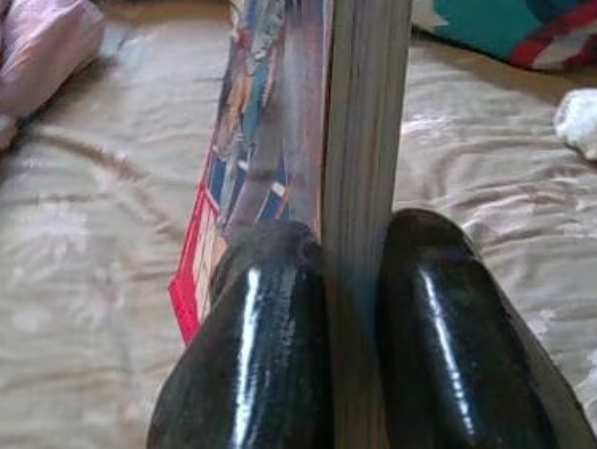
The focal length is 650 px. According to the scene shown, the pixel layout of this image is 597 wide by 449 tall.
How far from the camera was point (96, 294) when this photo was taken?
0.528 metres

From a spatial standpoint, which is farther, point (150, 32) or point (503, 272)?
point (150, 32)

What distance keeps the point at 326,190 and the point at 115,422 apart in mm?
399

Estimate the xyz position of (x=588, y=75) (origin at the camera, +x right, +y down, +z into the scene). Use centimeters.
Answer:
(33.8, -17.3, 73.1)

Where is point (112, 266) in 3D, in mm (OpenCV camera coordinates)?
(-161, 36, 553)

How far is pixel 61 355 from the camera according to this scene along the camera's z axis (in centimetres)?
48.1

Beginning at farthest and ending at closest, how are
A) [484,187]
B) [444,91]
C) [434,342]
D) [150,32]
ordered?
[150,32]
[444,91]
[484,187]
[434,342]

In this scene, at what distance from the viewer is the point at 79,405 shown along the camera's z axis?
448 mm

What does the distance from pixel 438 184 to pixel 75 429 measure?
38.5 centimetres

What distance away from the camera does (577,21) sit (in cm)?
68.5

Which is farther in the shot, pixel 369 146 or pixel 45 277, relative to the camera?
pixel 45 277

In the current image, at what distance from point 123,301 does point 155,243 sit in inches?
2.74

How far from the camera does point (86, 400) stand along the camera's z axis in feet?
1.475

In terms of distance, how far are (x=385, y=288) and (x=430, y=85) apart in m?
0.703

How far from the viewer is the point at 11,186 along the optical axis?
649mm

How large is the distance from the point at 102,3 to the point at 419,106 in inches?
21.24

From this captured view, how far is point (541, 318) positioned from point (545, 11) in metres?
0.373

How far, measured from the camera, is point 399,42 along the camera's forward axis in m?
0.082

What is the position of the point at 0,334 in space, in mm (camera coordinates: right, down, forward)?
(-233, 86, 500)

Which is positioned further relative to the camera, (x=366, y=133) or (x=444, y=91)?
(x=444, y=91)

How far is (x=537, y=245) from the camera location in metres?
0.546

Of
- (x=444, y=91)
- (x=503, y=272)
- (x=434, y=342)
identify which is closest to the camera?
(x=434, y=342)

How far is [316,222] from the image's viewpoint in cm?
8.8
